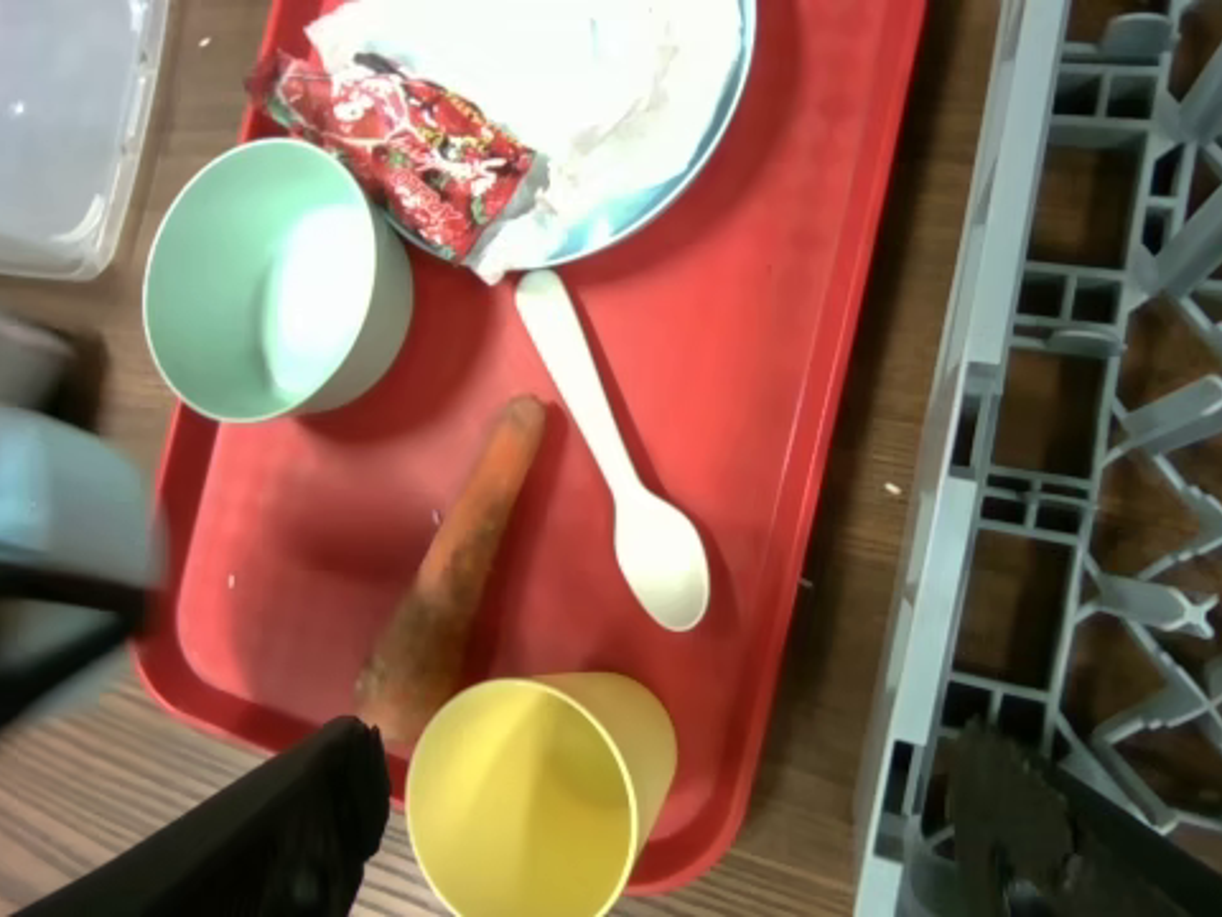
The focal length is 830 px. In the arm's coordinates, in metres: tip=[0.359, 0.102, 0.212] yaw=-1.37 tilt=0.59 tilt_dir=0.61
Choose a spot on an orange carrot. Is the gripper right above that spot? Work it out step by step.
Orange carrot: at (411, 666)
Going straight down, the gripper lands at: (817, 615)
Offset right in the picture ≈ -0.150 m
Offset up in the picture ≈ -0.020 m
Picture right, in the arm's axes = (cos(yaw), sin(yaw)) = (cos(-1.37), sin(-1.37)) = (0.199, -0.980)
Picture up, in the arm's axes = (-sin(yaw), cos(yaw)) = (0.980, 0.199)
Move = offset right × picture right + offset up × picture up = -0.150 × (0.199, -0.980) + (-0.020) × (0.980, 0.199) = (-0.049, 0.143) m
New position = tip + move = (0.359, 0.102) + (-0.049, 0.143) = (0.310, 0.245) m
Length of the move = √((-0.049)² + 0.143²) = 0.151 m
Lined up (within 0.02 m)? 0.151 ≥ 0.02, so no
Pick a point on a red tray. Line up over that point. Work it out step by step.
Red tray: at (716, 301)
Going straight down, the gripper lands at: (817, 615)
Offset right in the picture ≈ -0.037 m
Offset up in the picture ≈ 0.122 m
Picture right, in the arm's axes = (cos(yaw), sin(yaw)) = (cos(-1.37), sin(-1.37)) = (0.199, -0.980)
Picture up, in the arm's axes = (-sin(yaw), cos(yaw)) = (0.980, 0.199)
Move = offset right × picture right + offset up × picture up = -0.037 × (0.199, -0.980) + 0.122 × (0.980, 0.199) = (0.112, 0.061) m
New position = tip + move = (0.359, 0.102) + (0.112, 0.061) = (0.471, 0.163) m
Length of the move = √(0.112² + 0.061²) = 0.128 m
Lined up before moving (within 0.02 m)? 0.128 ≥ 0.02, so no
